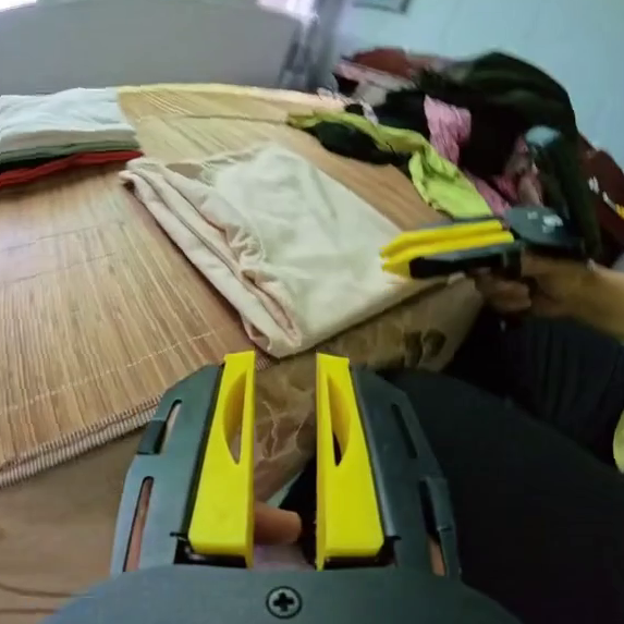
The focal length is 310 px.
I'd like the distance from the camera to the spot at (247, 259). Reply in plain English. Around 10.2 inches.
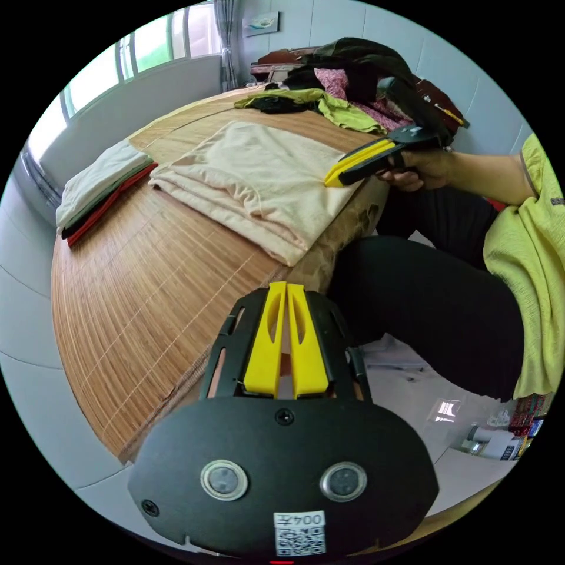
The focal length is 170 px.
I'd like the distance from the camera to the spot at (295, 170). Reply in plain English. Around 9.0 inches.
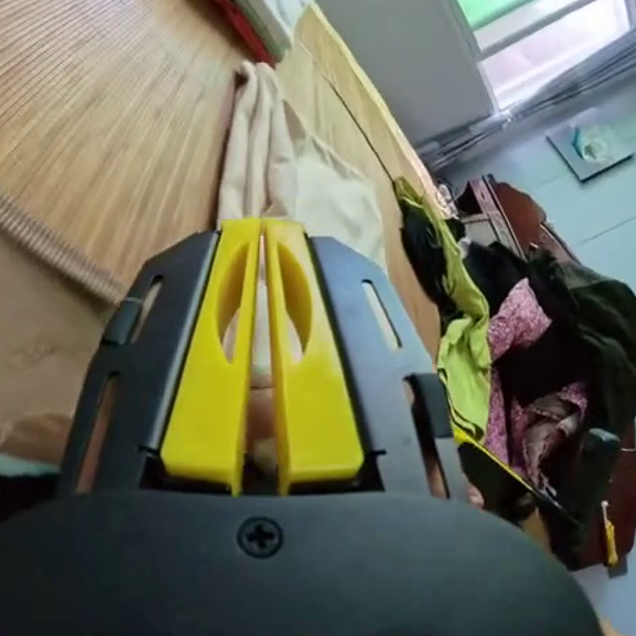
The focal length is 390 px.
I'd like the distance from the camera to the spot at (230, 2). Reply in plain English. Around 15.9 inches.
